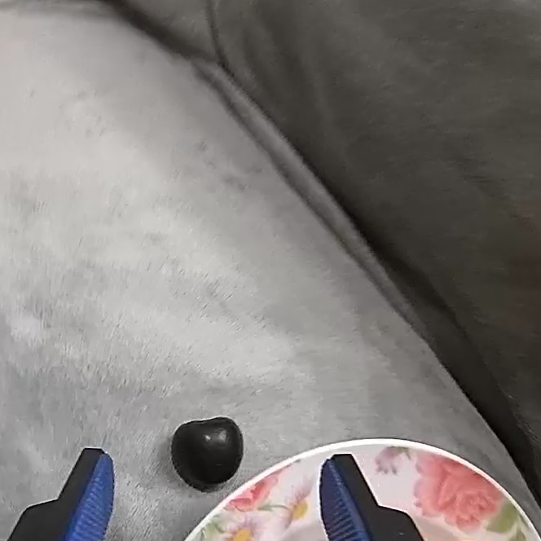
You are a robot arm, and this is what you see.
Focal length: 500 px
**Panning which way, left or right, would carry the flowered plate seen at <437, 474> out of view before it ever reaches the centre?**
left

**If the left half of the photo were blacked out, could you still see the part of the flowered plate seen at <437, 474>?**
yes

